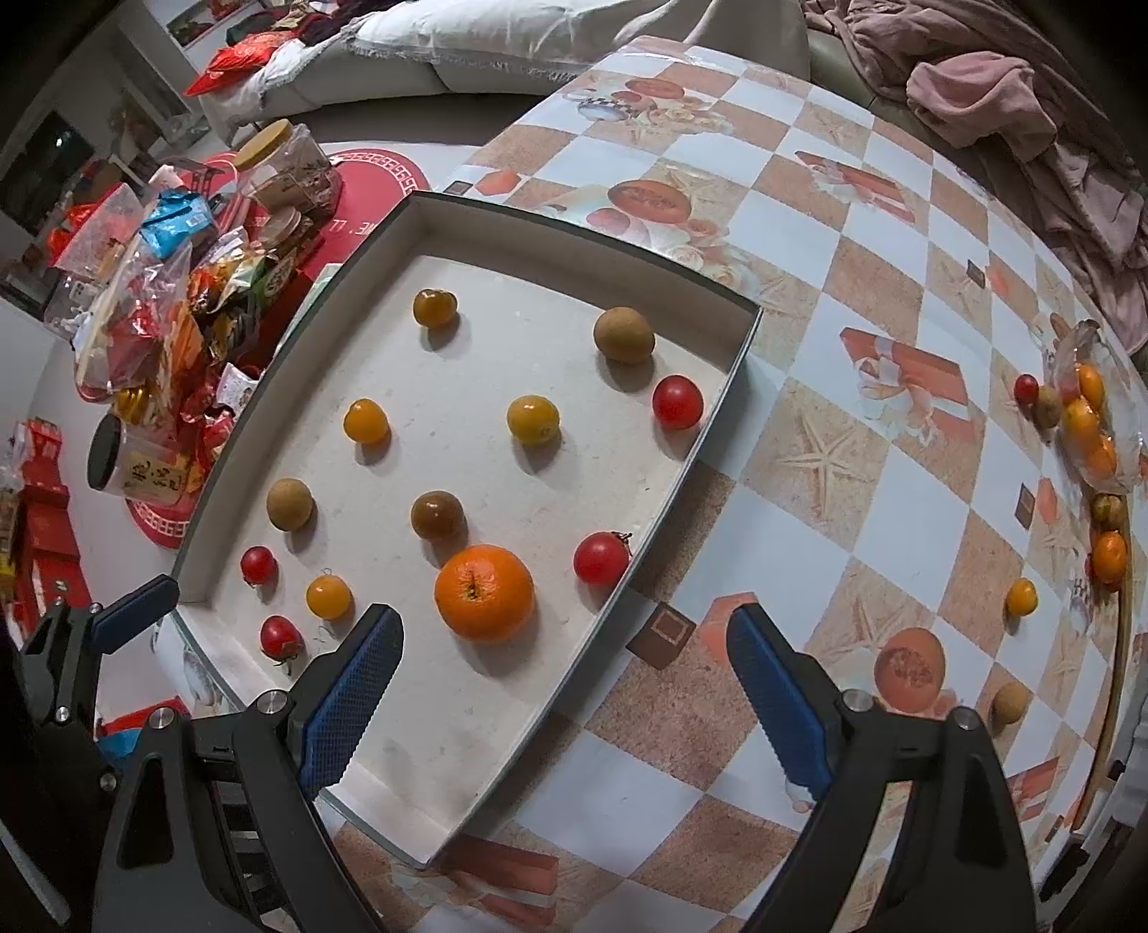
Question: check: width of the orange @ x=484, y=591 < 3 inches?
(A) No
(B) Yes
Answer: (B) Yes

Question: Width of the red tomato @ x=679, y=402 greater than 0.4 inches?
(A) Yes
(B) No
Answer: (A) Yes

Question: Can you estimate how far the orange @ x=484, y=591 is from the red tomato @ x=679, y=402? In inches, please. A rough figure will do.
Answer: 4 inches.

